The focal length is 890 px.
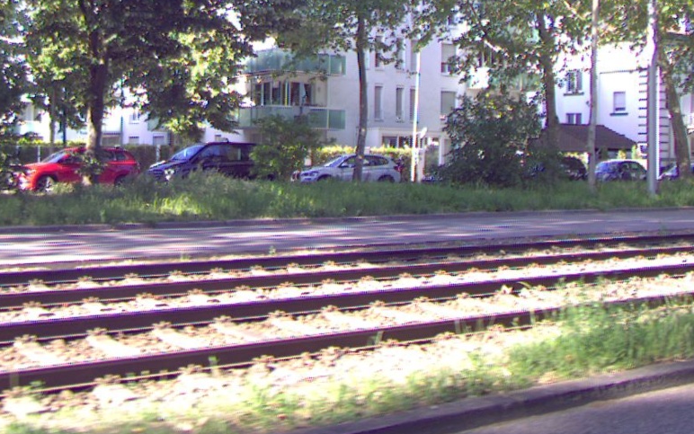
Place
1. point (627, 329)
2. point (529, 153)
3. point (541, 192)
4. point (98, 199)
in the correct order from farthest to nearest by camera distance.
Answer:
point (529, 153) → point (541, 192) → point (98, 199) → point (627, 329)

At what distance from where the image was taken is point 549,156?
3332 cm

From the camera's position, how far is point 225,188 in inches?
883

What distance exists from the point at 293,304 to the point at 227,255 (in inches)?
131

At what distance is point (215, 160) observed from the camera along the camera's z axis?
2497 cm

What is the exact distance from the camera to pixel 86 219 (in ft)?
60.4

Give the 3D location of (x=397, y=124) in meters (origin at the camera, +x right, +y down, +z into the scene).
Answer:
(2.79, -5.17, 52.65)

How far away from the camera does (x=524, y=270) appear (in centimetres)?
1124

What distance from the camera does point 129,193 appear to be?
21597mm

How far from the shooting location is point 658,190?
111 ft

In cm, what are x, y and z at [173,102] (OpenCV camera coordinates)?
(-835, -527, 4186)

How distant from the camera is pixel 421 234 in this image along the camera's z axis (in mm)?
15800

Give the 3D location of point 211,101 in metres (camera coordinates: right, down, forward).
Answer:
(-6.52, -5.36, 42.17)

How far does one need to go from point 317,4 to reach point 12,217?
51.9 feet

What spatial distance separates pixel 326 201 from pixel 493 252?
424 inches

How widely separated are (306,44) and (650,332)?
2509cm

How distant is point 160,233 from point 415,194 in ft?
38.4

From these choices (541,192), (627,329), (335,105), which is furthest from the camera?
(335,105)

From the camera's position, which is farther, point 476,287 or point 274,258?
point 274,258

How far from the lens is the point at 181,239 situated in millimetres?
14080

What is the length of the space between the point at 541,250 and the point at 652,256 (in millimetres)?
1733

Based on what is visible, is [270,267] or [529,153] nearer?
[270,267]

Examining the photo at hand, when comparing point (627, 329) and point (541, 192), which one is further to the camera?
point (541, 192)
